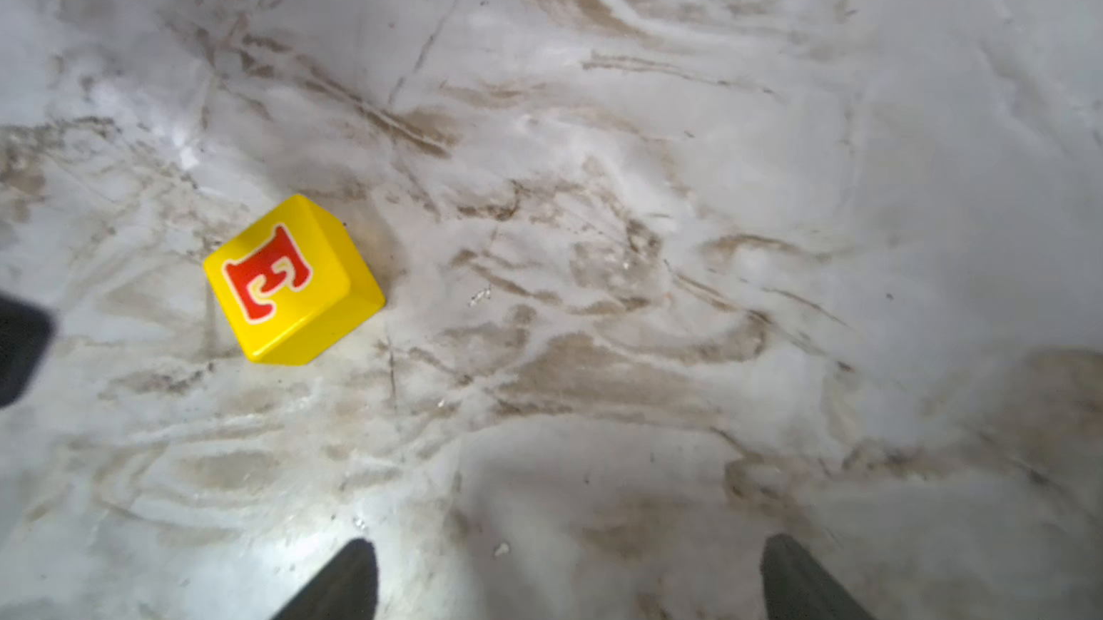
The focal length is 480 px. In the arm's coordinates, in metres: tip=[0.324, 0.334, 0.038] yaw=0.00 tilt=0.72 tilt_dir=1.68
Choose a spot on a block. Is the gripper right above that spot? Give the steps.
Block: at (293, 285)
Spot straight below the gripper: (582, 537)
Offset right in the picture ≈ -0.067 m
Offset up in the picture ≈ 0.054 m
Picture right, in the arm's axes = (cos(yaw), sin(yaw)) = (cos(0.00), sin(0.00)) = (1.000, 0.000)
Picture up, in the arm's axes = (-sin(yaw), cos(yaw)) = (0.000, 1.000)
Move = offset right × picture right + offset up × picture up = -0.067 × (1.000, 0.000) + 0.054 × (0.000, 1.000) = (-0.067, 0.054) m
New position = tip + move = (0.324, 0.334) + (-0.067, 0.054) = (0.257, 0.388) m
Distance to move = √((-0.067)² + 0.054²) = 0.086 m
Lined up (within 0.02 m)? 0.086 ≥ 0.02, so no
